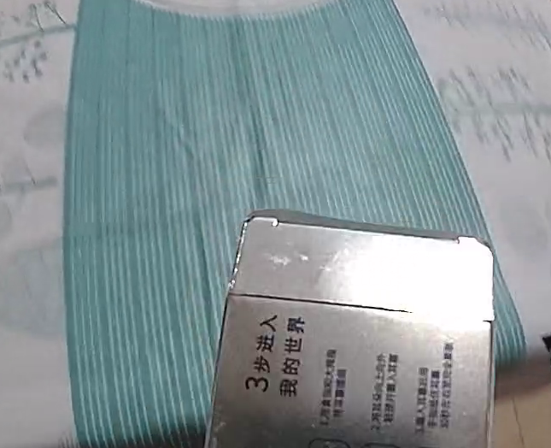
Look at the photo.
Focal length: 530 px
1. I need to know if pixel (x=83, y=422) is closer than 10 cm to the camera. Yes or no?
no
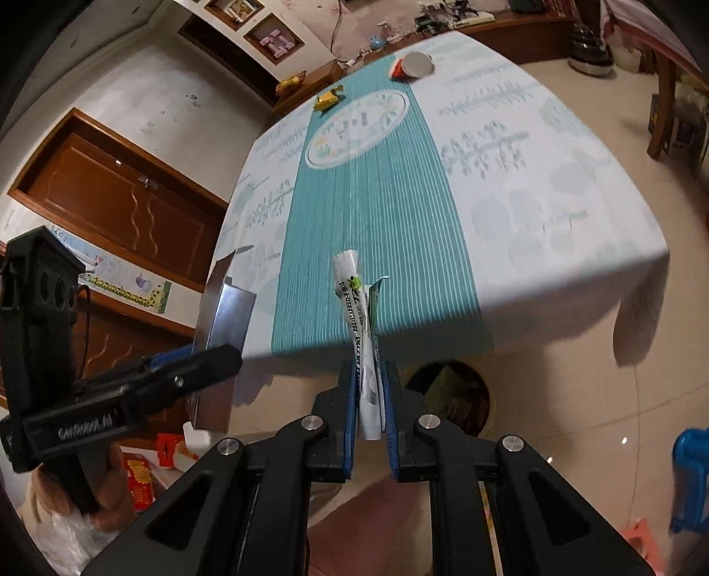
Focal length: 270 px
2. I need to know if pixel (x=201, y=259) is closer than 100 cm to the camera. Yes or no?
no
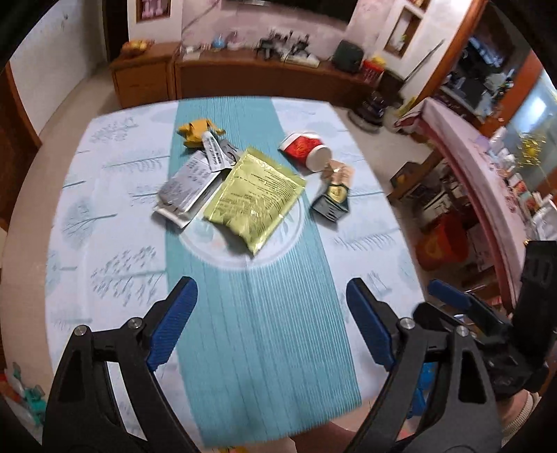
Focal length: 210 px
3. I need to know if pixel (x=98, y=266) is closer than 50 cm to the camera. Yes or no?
yes
